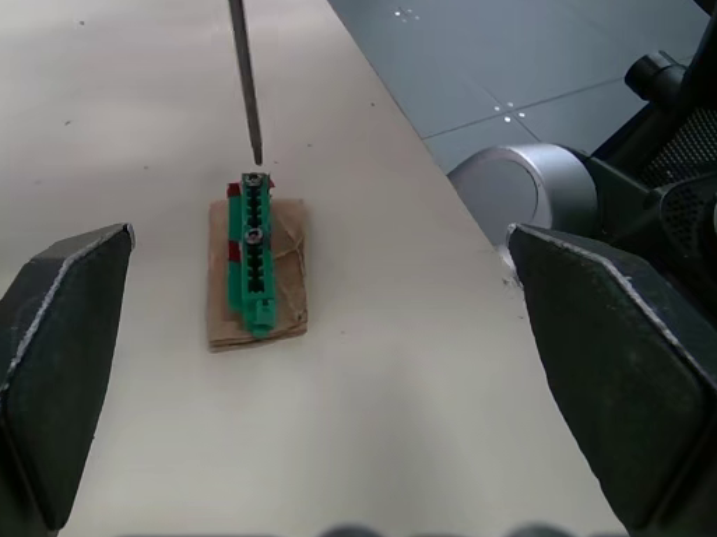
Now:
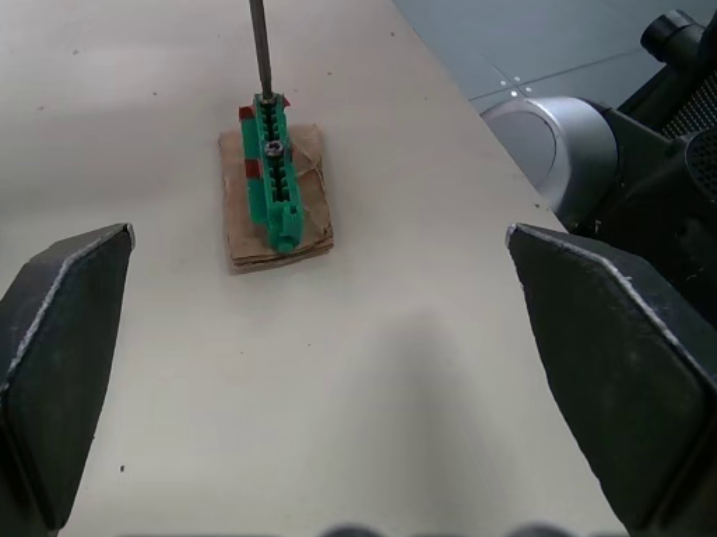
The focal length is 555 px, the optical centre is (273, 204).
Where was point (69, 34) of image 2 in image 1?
[61, 103]
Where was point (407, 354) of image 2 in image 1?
[376, 438]
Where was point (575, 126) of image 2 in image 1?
[556, 175]
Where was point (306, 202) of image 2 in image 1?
[285, 284]
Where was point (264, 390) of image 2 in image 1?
[240, 475]
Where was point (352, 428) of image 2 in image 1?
[323, 514]
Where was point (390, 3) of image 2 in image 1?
[371, 71]
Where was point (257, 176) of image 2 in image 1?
[237, 261]
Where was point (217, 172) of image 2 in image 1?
[200, 249]
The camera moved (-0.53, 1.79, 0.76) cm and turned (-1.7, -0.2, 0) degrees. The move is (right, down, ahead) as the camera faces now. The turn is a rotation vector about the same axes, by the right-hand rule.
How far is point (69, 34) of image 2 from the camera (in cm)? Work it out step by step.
Match in image 1: (61, 103)
Lens distortion: small
With the camera's turn undone = (61, 103) rotated by (1.7, 0.2, 0) degrees = (62, 86)
Shift in y = 86 - 34 = 52 px
Pixels from centre = 86 - 204 = -118 px
Depth = (focal length * move down - pixels from centre * move ahead) / shift = (555 * 1.79 - (-118) * 0.76) / 52 = (993.45 - (-89.68)) / 52 = 1083.13 / 52 = 20.8 cm
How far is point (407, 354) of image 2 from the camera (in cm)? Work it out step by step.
Match in image 1: (376, 438)
Lens distortion: small
With the camera's turn undone = (376, 438) rotated by (1.7, 0.2, 0) degrees = (377, 419)
Shift in y = 419 - 354 = 65 px
Pixels from centre = 419 - 204 = 215 px
Depth = (focal length * move down - pixels from centre * move ahead) / shift = (555 * 1.79 - 215 * 0.76) / 65 = (993.45 - 163.4) / 65 = 830.05 / 65 = 12.8 cm
